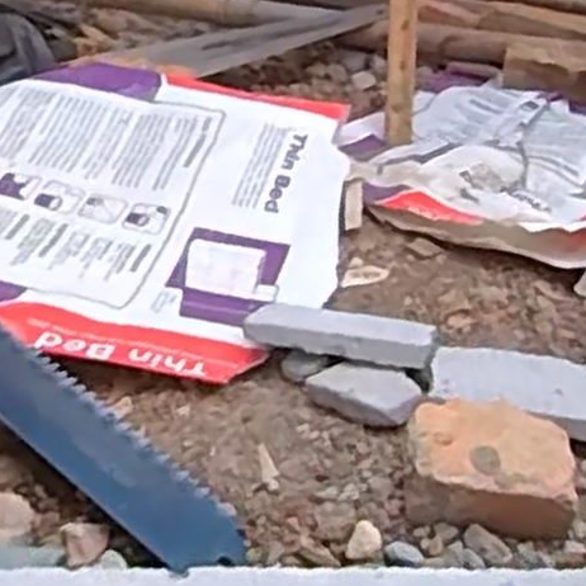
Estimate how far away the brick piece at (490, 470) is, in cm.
66.6
